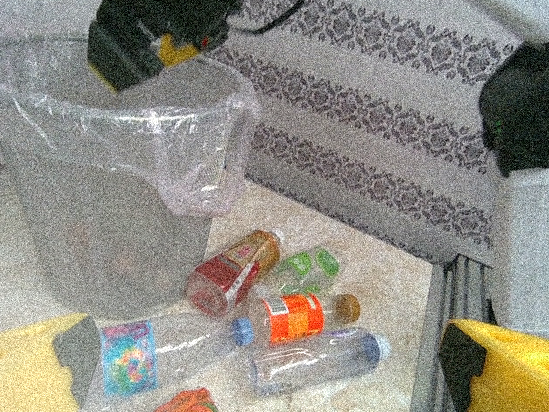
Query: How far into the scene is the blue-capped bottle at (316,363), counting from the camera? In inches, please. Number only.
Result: 15.5
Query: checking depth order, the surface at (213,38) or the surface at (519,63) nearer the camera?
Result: surface at (519,63)
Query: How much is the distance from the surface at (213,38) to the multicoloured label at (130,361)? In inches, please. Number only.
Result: 12.6
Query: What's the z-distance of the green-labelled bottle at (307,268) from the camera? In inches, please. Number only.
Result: 19.5
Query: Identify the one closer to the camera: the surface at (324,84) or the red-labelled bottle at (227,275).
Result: red-labelled bottle at (227,275)
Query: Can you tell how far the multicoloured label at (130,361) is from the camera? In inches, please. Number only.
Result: 12.6
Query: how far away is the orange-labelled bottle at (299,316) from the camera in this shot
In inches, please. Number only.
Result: 16.4
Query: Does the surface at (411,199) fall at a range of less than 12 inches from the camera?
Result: no
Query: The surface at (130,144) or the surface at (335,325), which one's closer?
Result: surface at (130,144)
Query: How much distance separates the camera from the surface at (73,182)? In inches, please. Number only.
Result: 11.9
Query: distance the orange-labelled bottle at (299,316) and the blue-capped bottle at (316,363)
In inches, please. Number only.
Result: 2.2
